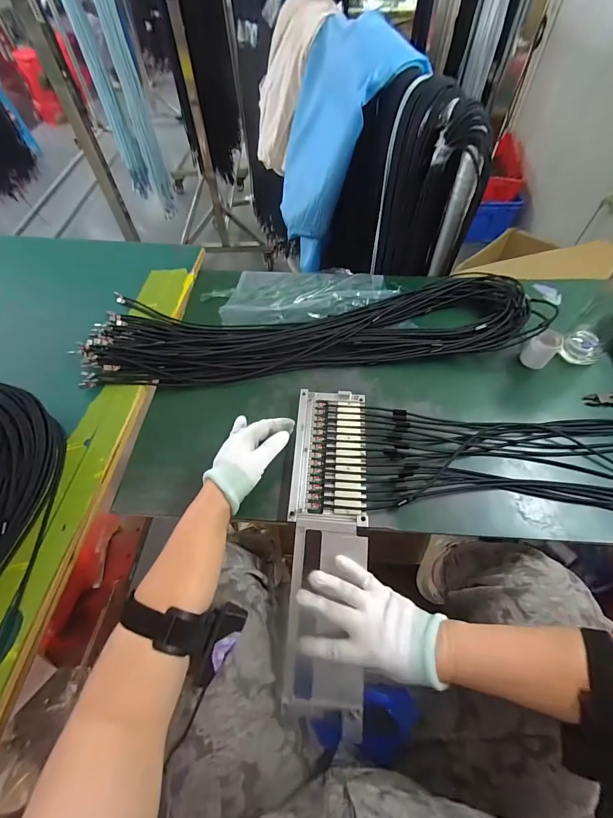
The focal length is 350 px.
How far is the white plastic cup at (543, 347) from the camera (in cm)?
55.9
